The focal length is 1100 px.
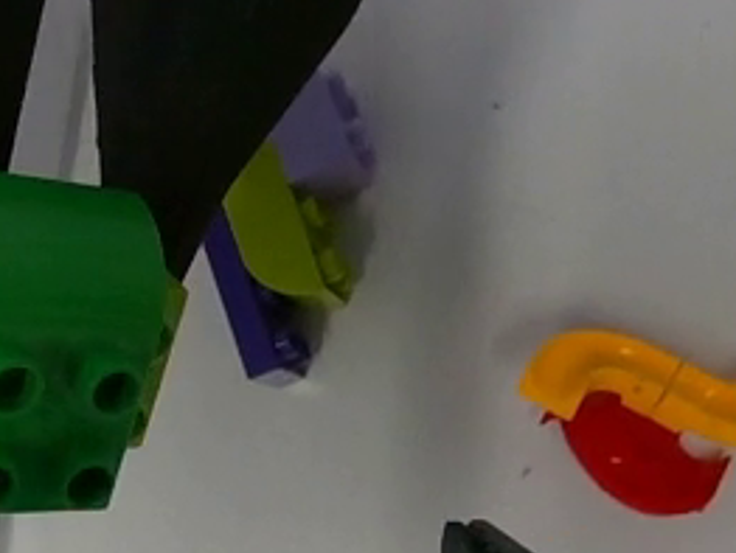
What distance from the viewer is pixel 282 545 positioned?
0.325m

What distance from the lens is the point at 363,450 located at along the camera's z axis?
0.325 meters

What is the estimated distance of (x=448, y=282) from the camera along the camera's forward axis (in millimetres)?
330

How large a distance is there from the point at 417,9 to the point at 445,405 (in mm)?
120

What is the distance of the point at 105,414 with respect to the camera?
0.423 ft

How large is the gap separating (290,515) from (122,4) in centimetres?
16.8

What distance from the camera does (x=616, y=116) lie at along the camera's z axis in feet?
1.083

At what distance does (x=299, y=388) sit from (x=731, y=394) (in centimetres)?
12.1

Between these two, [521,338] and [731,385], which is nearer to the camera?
[731,385]

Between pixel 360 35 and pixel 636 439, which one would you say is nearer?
pixel 636 439

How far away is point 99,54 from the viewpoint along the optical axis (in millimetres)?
219

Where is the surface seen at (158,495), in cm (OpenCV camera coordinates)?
(-6.5, 6.8, 33.5)

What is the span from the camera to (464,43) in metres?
0.342

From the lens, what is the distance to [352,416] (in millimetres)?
328

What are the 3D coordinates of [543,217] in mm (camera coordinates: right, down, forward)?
(49, -16, 329)

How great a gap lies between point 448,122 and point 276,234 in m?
0.066
